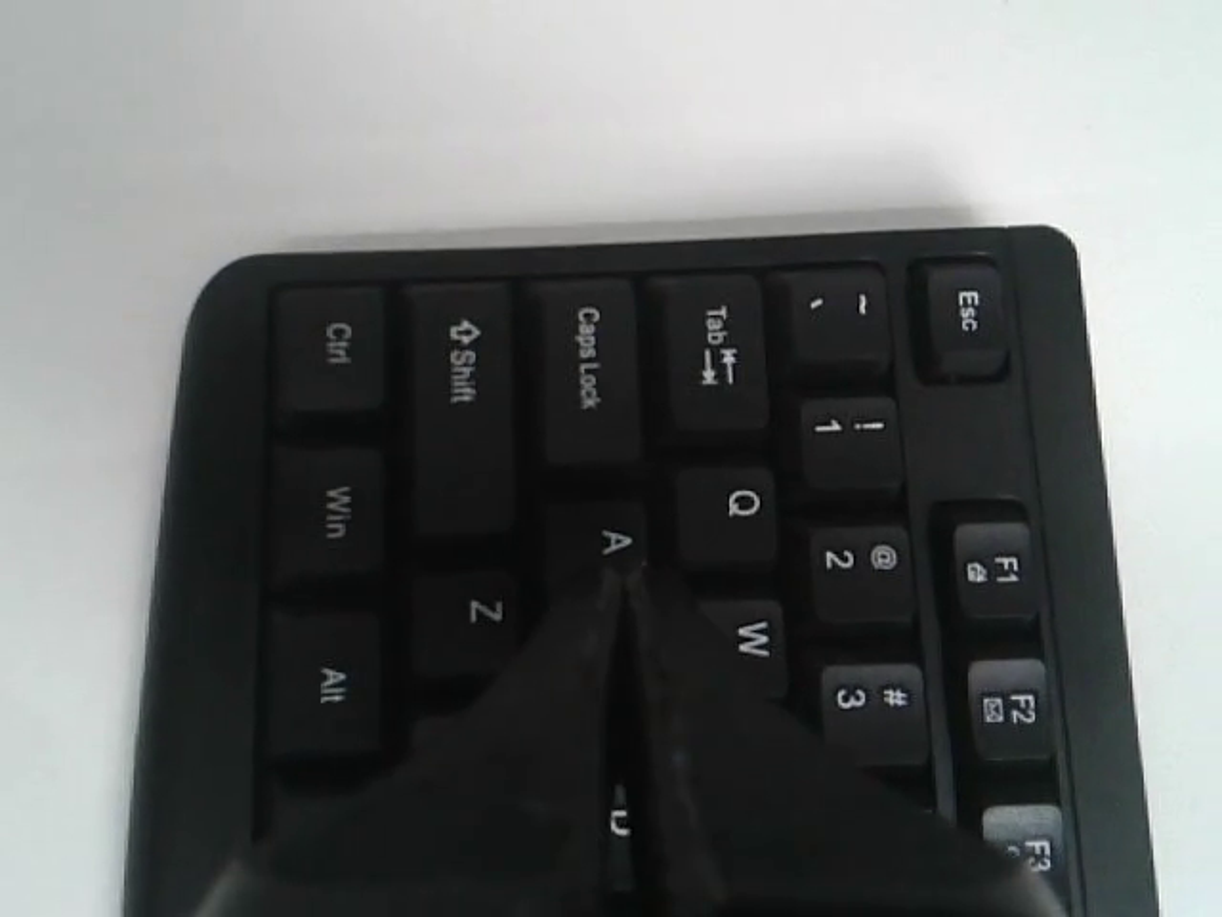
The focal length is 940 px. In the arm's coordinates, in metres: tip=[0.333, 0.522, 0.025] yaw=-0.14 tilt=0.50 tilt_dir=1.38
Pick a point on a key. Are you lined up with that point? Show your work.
Key: at (461, 373)
Spot straight below the gripper: (610, 658)
Gap right in the image ≈ -0.024 m
Gap up in the image ≈ 0.041 m
Image right, in the arm's axes = (cos(yaw), sin(yaw)) = (cos(-0.14), sin(-0.14)) = (0.990, -0.140)
Image up, in the arm's axes = (-sin(yaw), cos(yaw)) = (0.140, 0.990)
Move = gap right · image right + gap up · image up = -0.024 · (0.990, -0.140) + 0.041 · (0.140, 0.990) = (-0.018, 0.044) m
Target = tip + move = (0.333, 0.522) + (-0.018, 0.044) = (0.315, 0.566) m
Length of the move = √((-0.018)² + 0.044²) = 0.048 m
Lined up (within 0.02 m)? 0.048 ≥ 0.02, so no
